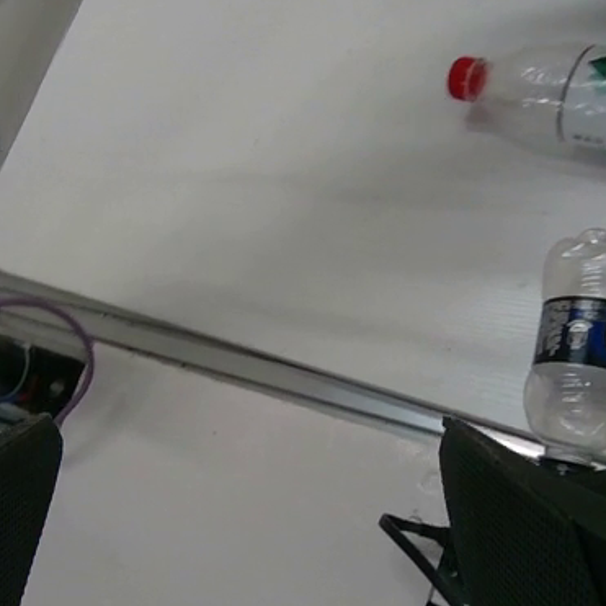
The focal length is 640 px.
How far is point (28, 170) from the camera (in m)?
0.862
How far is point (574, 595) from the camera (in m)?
0.083
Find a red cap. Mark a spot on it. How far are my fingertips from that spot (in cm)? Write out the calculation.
Where the fingertips would meet: at (247, 429), depth ~ 14.9 cm
Red cap: at (467, 71), depth ~ 47.9 cm
Forward = object depth - fingertip depth = 47.9 - 14.9 = 33.0 cm
Right of the fingertips ~ 15.2 cm
Down from the fingertips ~ -23.3 cm
Distance = sqrt(forward**2 + right**2 + down**2) = sqrt(33.0**2 + 15.2**2 + (-23.3)**2) = 43.2 cm
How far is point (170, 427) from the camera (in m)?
0.576
